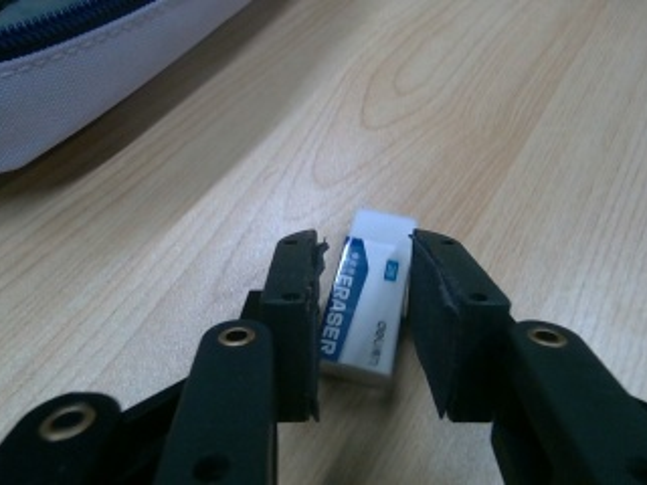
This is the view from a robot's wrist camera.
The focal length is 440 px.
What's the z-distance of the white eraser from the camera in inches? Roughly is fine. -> I'd estimate 4 in.
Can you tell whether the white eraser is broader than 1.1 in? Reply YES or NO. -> NO
